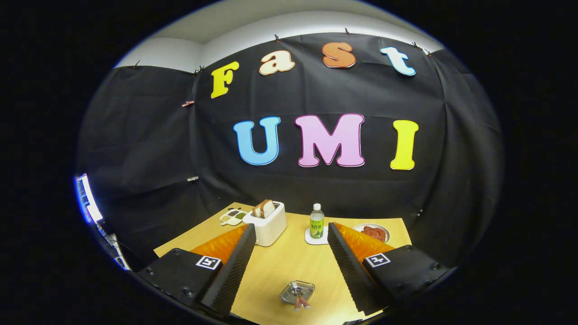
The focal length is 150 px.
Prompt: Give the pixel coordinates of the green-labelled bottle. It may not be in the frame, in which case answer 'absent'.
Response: (316, 221)

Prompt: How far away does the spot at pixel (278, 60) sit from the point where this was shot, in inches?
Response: 27.0 in.

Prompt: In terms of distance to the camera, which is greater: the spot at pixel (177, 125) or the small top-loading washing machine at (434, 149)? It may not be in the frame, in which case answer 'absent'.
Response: absent

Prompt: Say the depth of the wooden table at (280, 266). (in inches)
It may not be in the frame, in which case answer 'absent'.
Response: 17.6 in.

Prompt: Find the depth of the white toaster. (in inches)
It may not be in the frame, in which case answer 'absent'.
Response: 22.4 in.

